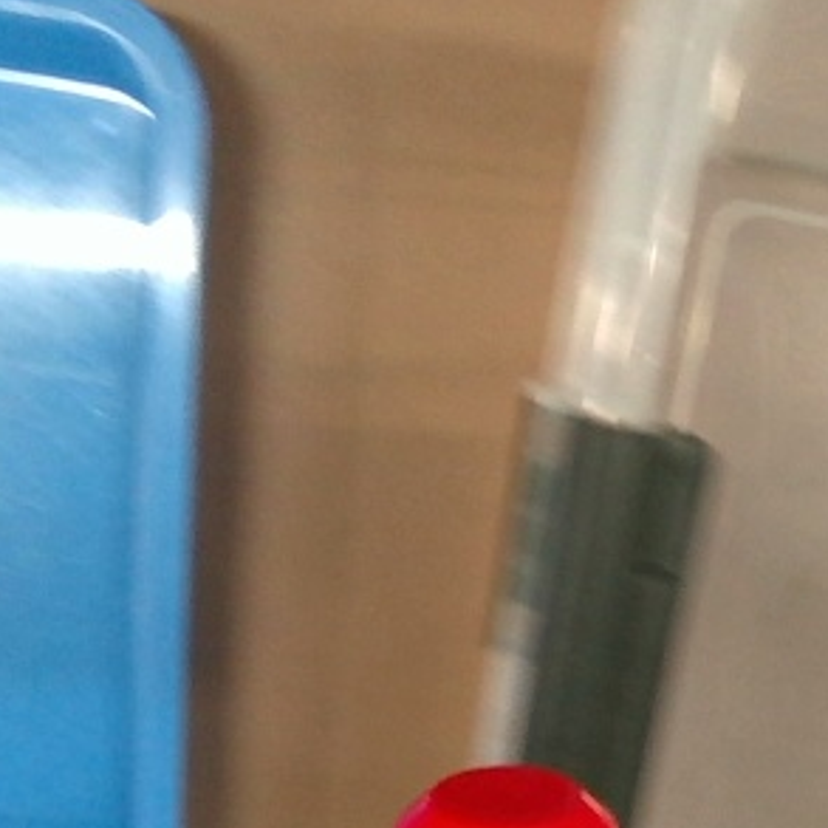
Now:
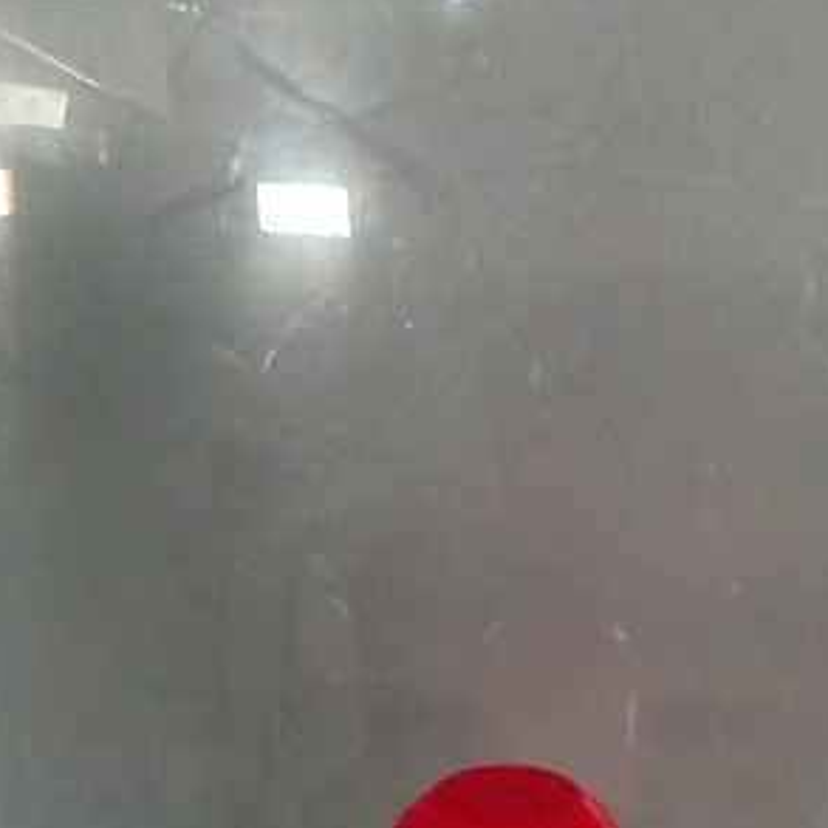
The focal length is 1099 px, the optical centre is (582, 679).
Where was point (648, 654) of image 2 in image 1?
out of view
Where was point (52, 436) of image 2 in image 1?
[705, 564]
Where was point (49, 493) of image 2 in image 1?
[697, 587]
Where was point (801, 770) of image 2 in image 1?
out of view
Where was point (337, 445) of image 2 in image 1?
[821, 575]
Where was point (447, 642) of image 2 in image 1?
out of view
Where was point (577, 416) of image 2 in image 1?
out of view
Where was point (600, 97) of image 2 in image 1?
out of view
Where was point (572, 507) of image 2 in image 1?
out of view
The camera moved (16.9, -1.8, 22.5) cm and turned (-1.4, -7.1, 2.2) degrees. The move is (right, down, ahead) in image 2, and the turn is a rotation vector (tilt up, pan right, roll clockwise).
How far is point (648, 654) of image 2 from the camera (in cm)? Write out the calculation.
In image 1: out of view, so can't triangulate
Estimated depth ≈ 16.5 cm
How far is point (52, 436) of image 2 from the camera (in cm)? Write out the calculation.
In image 1: (705, 564)
Lens distortion: small
Without the rotation = (705, 564) rotated by (1.4, 7.1, -2.2) degrees = (841, 527)
Parallax in x = 841 - 52 = 789 px
Pixels from centre = 841 - 582 = 259 px
Depth = (focal length · move right - pixels from centre · move ahead) / parallax = (1099 · 16.9 - 259 · 22.5) / 789 = (18573.1 - 5827.5) / 789 = 12745.6 / 789 = 16.2 cm
